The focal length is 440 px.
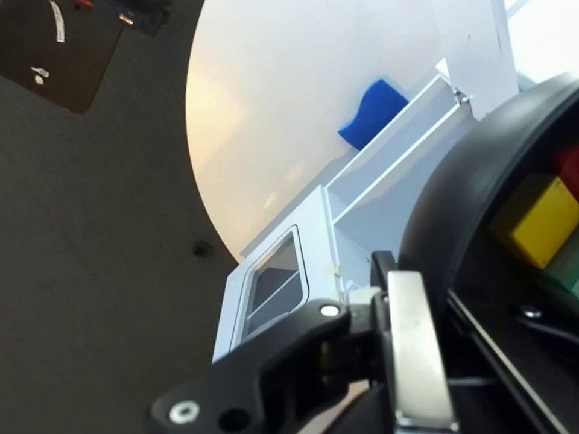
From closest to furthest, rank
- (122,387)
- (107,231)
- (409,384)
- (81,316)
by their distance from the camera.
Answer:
(409,384) < (107,231) < (81,316) < (122,387)

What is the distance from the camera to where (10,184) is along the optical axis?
1617mm

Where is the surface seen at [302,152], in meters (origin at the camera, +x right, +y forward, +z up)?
(0.023, 0.763, 0.112)

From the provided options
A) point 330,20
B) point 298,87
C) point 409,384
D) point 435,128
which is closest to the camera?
point 409,384

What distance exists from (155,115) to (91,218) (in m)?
0.49

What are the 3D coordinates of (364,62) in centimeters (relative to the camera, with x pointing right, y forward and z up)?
(11.7, 68.3, 24.0)

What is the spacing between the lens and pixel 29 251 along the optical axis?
1.76m

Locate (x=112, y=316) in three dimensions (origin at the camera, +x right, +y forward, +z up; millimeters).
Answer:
(-755, 1946, -426)

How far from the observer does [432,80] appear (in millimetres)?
692

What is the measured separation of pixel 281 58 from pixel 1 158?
4.291 feet

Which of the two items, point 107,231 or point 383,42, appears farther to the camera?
point 107,231

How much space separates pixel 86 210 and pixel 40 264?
0.33 meters

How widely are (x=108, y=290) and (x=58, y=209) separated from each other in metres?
0.40

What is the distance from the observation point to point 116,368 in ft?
6.96

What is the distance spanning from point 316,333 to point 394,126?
1.982 feet

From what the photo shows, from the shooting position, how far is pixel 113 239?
1.74m

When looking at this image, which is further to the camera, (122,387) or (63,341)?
(122,387)

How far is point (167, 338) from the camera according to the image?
2032 millimetres

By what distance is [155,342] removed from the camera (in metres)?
2.04

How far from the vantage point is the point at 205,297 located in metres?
1.91

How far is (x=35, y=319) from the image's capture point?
1.94m

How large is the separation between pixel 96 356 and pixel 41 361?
24.7cm

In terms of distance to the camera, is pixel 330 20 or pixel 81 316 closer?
pixel 330 20
